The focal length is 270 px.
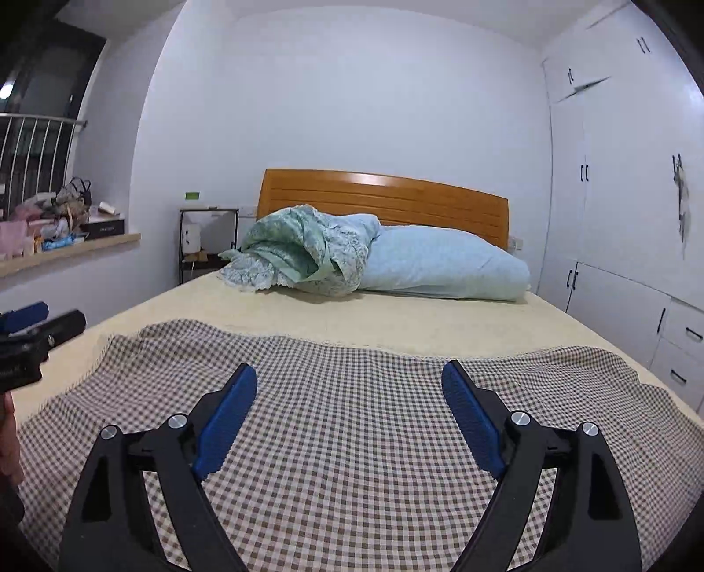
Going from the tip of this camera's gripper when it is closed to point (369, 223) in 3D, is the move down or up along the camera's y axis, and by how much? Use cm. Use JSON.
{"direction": "up", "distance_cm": 32.5}

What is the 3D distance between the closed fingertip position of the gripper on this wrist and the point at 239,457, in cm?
25.8

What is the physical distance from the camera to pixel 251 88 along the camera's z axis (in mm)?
1529

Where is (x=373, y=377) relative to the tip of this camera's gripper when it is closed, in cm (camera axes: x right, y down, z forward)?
(4.5, 12.9, 37.8)

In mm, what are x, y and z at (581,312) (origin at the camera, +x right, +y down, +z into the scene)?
(1512, 129, 1283)

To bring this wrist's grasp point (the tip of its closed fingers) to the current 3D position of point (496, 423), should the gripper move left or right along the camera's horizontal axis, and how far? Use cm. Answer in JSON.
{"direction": "right", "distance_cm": 4.7}

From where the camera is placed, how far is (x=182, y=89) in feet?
3.780

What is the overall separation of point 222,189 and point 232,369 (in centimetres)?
171.8

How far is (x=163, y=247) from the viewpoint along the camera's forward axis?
1.436m

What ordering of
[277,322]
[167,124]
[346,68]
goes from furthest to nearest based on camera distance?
[346,68] → [167,124] → [277,322]

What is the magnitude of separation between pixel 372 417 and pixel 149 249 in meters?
1.616

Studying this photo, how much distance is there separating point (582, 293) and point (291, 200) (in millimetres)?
2040

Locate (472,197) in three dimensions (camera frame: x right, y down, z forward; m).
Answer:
(0.846, -0.653, 1.654)

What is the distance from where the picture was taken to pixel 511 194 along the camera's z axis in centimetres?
167.7

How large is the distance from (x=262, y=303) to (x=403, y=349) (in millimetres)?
480

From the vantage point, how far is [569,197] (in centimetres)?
141.6

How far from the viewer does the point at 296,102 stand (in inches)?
61.65

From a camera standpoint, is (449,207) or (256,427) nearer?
(256,427)

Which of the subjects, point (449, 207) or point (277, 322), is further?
point (449, 207)

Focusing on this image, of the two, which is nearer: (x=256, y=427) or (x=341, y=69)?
(x=256, y=427)

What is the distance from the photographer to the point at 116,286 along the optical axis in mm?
1060

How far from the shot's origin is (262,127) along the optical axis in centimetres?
161.8

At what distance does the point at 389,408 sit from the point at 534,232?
2.029 m

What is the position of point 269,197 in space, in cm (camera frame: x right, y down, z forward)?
(-53.6, -63.4, 167.3)

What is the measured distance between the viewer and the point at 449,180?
1.683 m

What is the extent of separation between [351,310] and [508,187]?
1651 mm

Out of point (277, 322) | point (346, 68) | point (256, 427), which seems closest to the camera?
point (256, 427)
